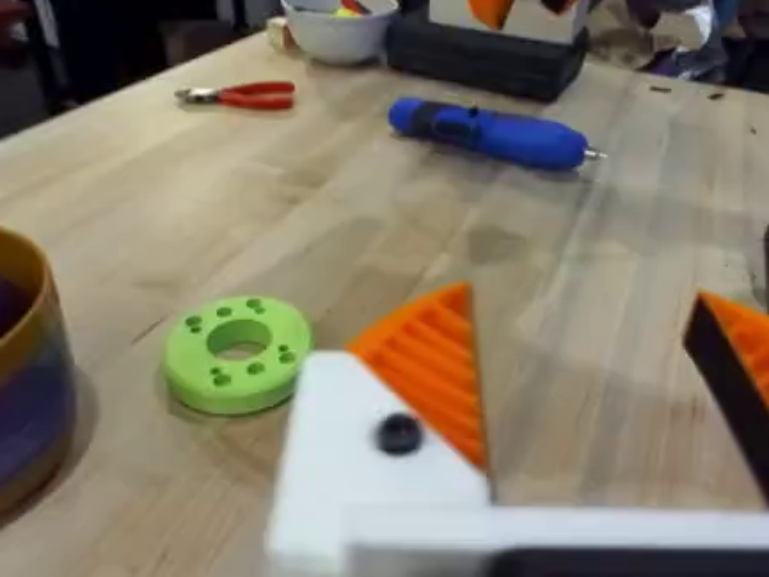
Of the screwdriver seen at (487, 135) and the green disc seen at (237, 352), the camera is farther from the screwdriver.
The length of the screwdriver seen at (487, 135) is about 21.3cm.
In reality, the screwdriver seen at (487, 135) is 4.5cm wide.
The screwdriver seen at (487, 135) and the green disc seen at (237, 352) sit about 34.6cm from each other.
